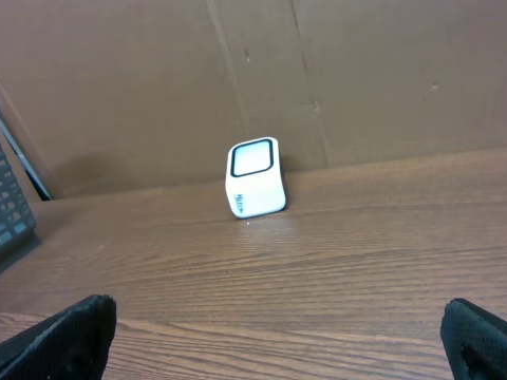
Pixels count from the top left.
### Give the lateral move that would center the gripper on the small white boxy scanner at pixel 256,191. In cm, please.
4.0 cm to the left

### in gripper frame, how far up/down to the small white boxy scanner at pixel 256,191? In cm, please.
15.4 cm down

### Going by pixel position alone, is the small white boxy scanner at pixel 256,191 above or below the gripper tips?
above

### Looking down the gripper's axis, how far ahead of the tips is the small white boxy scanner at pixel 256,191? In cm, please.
41.0 cm

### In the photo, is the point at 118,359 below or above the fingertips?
below

